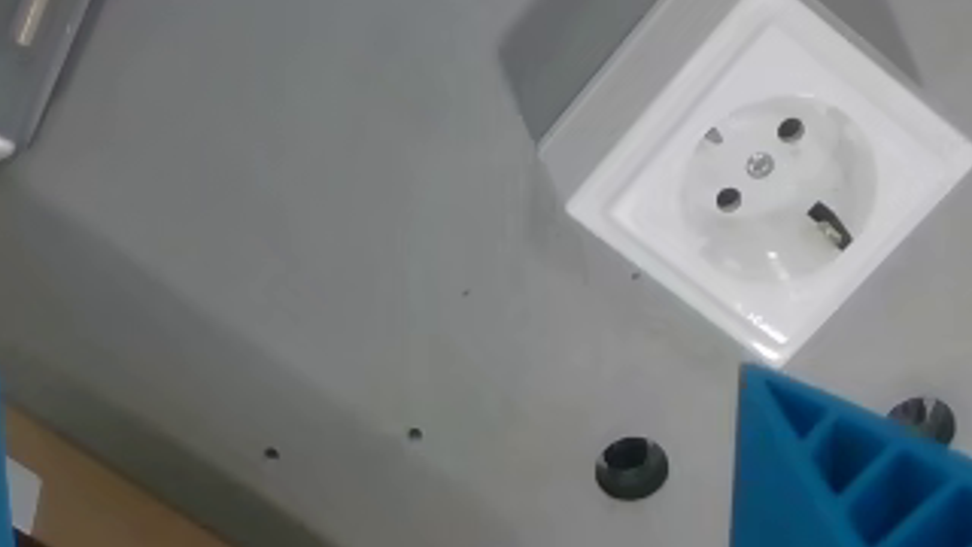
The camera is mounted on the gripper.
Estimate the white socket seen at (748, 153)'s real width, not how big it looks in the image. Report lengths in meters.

0.073 m

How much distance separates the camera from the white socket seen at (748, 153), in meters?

0.386 m

